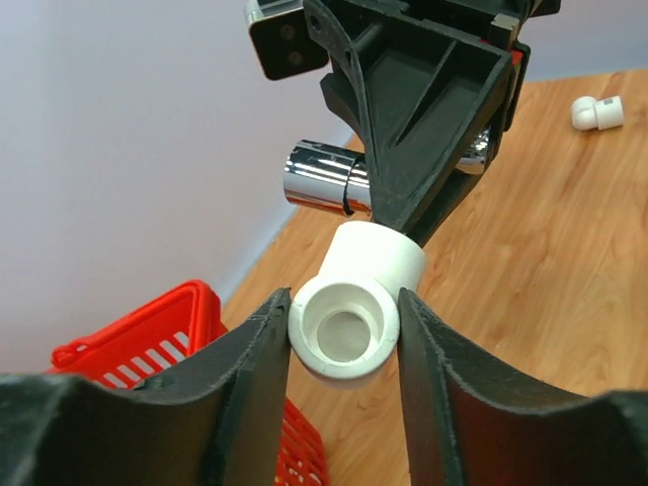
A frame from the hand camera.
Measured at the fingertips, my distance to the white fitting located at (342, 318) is 8 millimetres.
